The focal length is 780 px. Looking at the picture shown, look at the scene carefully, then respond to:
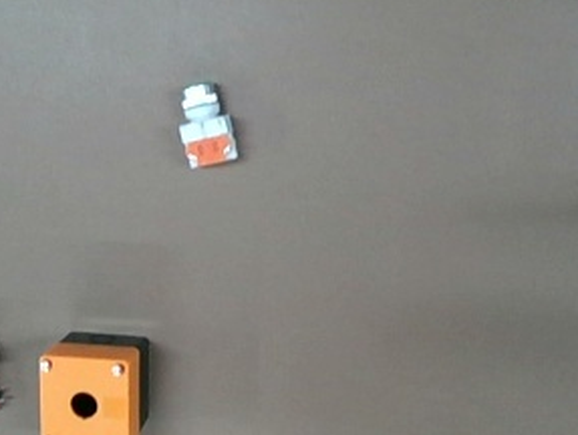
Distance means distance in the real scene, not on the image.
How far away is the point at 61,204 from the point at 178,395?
7.45 inches

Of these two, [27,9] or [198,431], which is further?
[198,431]

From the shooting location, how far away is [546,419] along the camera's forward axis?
0.643 metres

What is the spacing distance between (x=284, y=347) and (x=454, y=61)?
0.268 m

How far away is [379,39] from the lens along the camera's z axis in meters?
0.605

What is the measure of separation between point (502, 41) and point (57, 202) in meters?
0.379

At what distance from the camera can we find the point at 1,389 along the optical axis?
67.7 centimetres

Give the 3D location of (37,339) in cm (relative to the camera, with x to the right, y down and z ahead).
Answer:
(-21.6, 10.5, 66.7)

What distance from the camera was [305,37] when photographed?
1.999 ft

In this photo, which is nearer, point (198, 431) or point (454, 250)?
point (454, 250)

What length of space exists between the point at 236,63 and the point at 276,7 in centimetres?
5.4

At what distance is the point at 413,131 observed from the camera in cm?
61.4

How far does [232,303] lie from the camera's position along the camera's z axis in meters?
0.648

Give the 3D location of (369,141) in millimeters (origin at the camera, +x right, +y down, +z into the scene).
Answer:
(63, -60, 618)

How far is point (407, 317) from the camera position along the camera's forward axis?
0.638 meters

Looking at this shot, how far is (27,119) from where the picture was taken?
637mm

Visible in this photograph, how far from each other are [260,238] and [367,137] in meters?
0.118

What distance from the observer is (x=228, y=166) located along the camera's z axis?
0.630m

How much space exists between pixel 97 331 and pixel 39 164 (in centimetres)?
14.9

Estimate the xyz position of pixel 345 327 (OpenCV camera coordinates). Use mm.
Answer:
(46, 90, 643)
